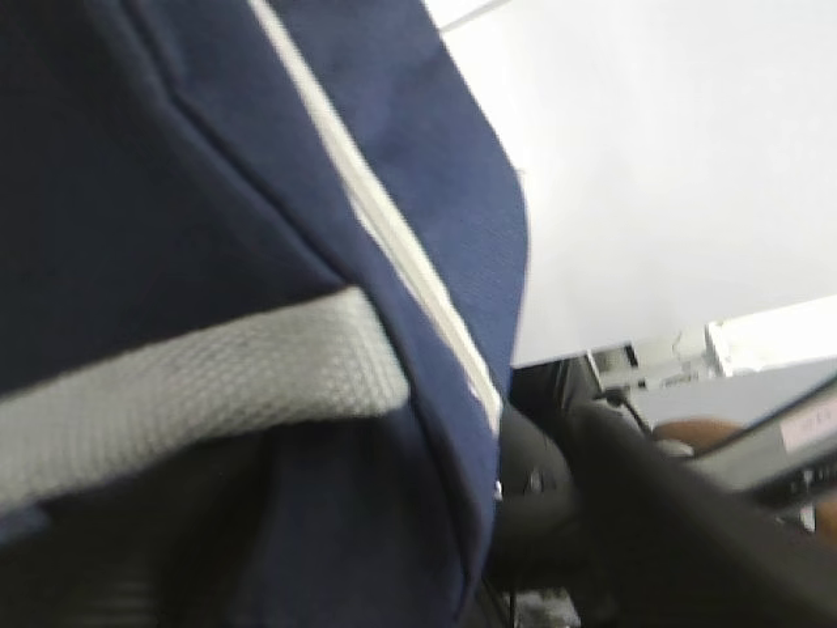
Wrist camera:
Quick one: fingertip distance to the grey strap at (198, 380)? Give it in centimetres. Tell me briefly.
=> The fingertips are 5 cm from the grey strap at (198, 380).
